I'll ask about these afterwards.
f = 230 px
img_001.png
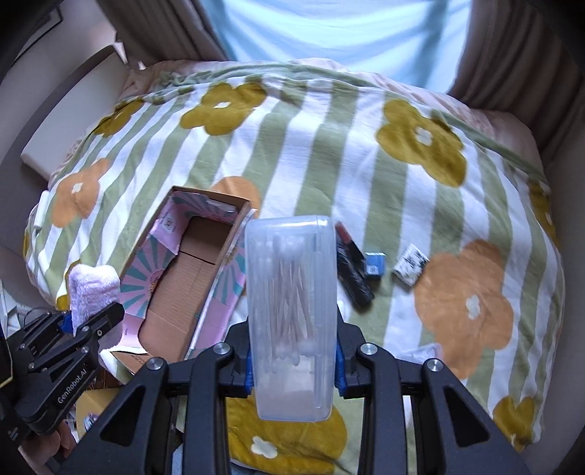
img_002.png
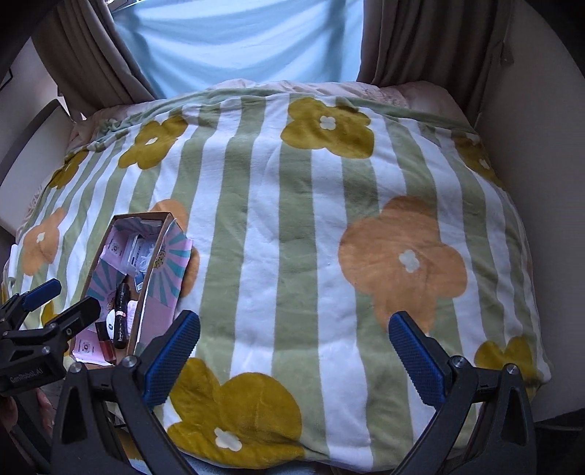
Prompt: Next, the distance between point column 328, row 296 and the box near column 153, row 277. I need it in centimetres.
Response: roughly 29.3 centimetres

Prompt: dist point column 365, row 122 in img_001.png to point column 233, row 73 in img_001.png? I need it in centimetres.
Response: Around 49.3 centimetres.

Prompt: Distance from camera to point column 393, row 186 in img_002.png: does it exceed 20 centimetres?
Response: Yep.

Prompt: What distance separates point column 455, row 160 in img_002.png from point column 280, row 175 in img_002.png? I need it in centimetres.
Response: 43.9 centimetres

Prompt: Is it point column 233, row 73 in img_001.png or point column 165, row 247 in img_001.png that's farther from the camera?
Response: It would be point column 233, row 73 in img_001.png.

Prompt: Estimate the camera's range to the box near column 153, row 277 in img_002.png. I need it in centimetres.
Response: The camera is 30.4 centimetres from the box near column 153, row 277 in img_002.png.

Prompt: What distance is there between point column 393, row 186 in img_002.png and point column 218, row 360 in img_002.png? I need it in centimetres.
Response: Estimated: 46.9 centimetres.

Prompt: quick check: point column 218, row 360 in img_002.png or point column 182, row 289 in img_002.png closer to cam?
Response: Going with point column 218, row 360 in img_002.png.

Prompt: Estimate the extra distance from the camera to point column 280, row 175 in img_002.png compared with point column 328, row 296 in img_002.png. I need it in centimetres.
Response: My estimate is 9.4 centimetres.

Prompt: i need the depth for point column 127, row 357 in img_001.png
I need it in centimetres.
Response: Somewhere near 24.7 centimetres.

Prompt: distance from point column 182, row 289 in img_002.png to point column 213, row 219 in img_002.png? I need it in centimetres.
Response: They're about 15.9 centimetres apart.

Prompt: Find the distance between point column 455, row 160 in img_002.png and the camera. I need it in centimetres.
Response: Its depth is about 41.7 centimetres.

